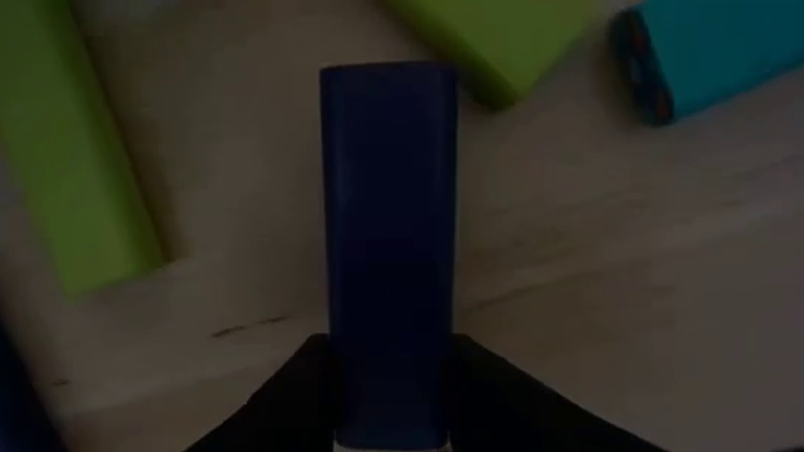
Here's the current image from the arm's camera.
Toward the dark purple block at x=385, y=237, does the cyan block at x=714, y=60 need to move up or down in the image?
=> down
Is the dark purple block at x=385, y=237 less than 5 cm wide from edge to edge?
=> yes
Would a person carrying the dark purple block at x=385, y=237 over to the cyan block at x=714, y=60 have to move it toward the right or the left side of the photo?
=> right
